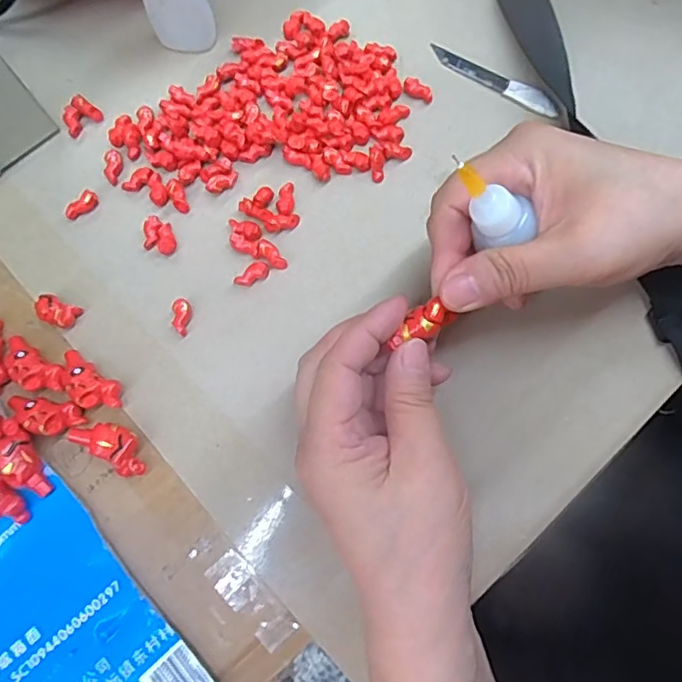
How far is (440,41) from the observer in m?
0.330

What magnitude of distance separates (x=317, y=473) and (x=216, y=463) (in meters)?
0.080

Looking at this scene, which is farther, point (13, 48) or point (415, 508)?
point (13, 48)

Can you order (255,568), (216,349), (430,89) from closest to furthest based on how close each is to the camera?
(255,568)
(216,349)
(430,89)

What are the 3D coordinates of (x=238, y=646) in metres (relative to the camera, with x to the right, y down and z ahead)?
(-0.046, 0.137, 0.251)

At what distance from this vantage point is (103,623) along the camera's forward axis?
0.819 ft

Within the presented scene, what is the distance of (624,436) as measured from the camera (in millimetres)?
274

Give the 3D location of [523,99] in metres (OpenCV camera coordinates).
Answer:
(0.102, -0.135, 0.315)

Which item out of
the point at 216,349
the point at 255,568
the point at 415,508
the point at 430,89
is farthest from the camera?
the point at 430,89

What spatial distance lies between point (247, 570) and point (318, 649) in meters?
0.048

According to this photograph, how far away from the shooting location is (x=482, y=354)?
10.94 inches

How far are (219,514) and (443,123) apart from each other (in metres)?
0.239

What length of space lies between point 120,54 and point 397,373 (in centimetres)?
26.2

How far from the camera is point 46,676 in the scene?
24.5 centimetres

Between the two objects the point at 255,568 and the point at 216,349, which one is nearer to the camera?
the point at 255,568

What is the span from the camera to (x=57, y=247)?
30.2cm

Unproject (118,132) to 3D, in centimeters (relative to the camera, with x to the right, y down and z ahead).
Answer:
(-12.3, -11.5, 31.1)

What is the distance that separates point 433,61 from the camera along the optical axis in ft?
1.078

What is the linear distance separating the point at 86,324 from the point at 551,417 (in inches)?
9.42

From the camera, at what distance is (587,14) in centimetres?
32.3

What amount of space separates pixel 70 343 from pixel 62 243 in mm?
58

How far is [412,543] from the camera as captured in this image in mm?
203

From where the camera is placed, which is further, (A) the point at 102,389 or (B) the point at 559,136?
(A) the point at 102,389
